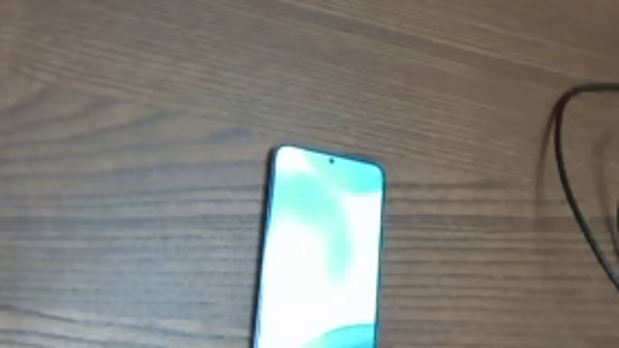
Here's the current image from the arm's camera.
Query: what depth is pixel (x=27, y=294) at
Result: 0.360m
Query: Depth-wise, how much farther is pixel (x=361, y=82) than pixel (x=176, y=254)?
Result: 0.081m
Query: Guess how far pixel (x=162, y=246) is from the lens.
Result: 0.395m
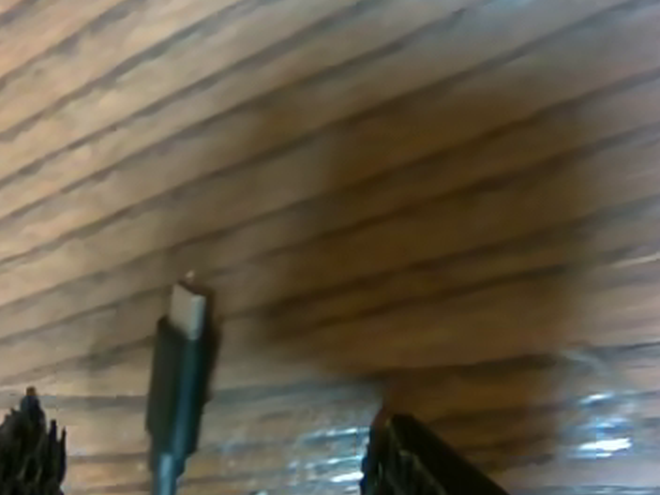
Query: what depth is pixel (x=164, y=419) at
Result: 0.105m
Query: Guess how far pixel (x=175, y=355) is from the lens.
Result: 0.102m
